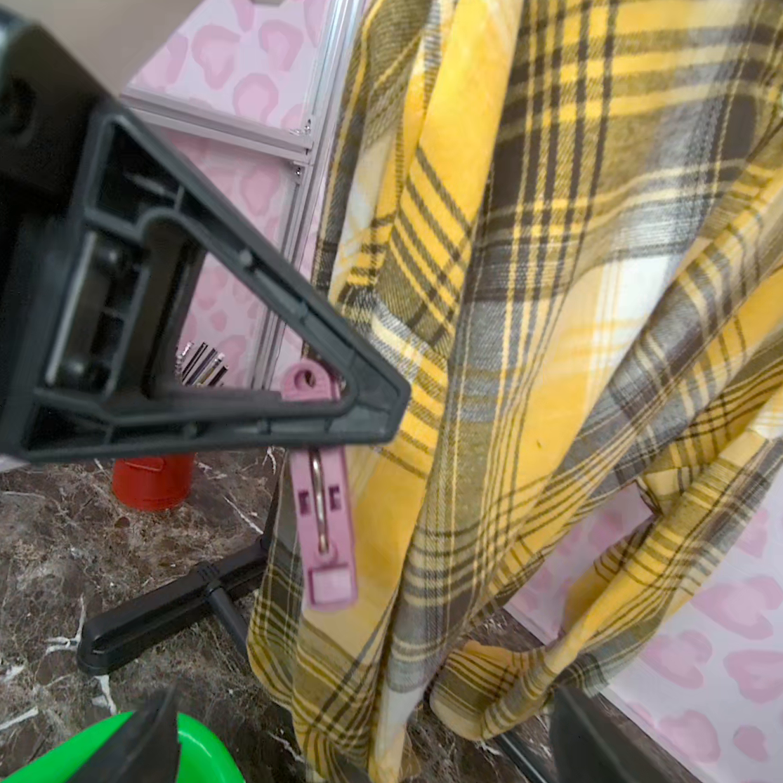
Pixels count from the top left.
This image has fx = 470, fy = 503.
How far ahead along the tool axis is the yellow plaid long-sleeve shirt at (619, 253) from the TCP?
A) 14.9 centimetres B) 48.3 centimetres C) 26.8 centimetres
A
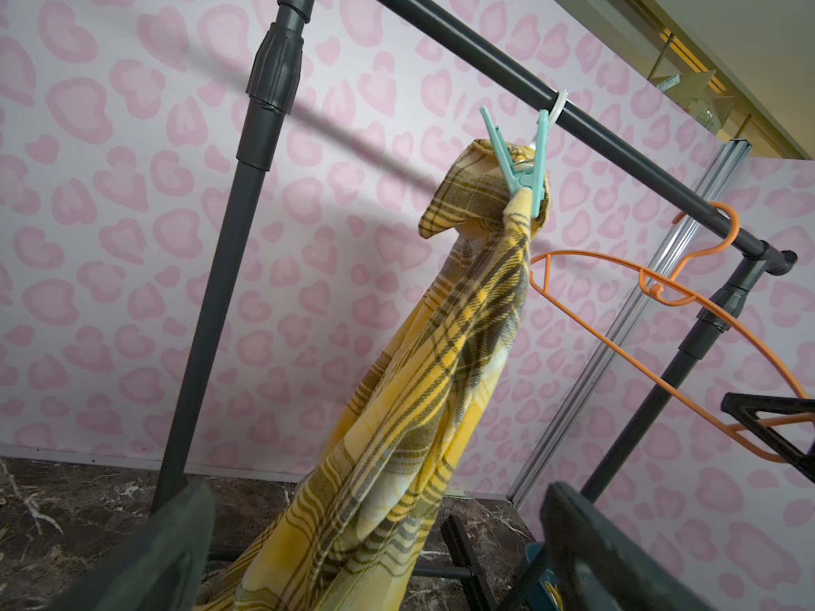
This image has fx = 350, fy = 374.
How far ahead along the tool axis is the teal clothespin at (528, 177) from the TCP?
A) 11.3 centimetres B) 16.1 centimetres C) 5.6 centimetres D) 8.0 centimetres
B
